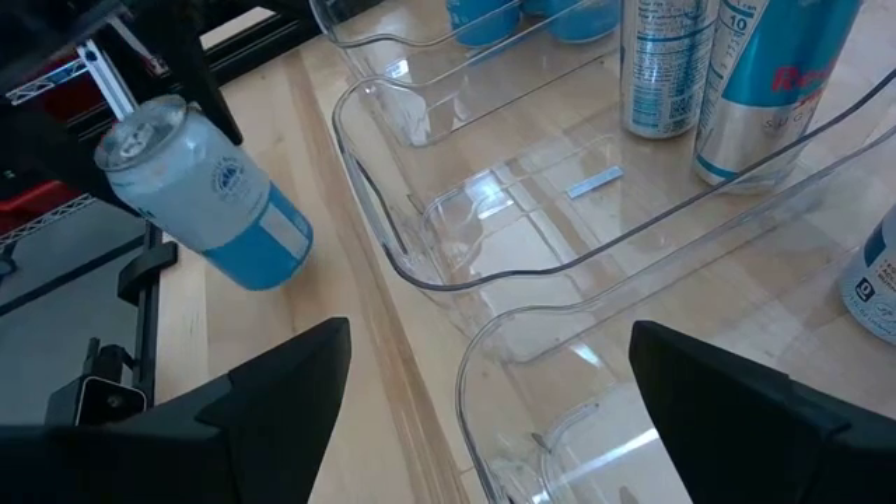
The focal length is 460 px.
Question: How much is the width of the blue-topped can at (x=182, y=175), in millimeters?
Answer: Probably around 61 mm.

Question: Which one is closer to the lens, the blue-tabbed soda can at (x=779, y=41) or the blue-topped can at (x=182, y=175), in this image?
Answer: The blue-tabbed soda can, it seems.

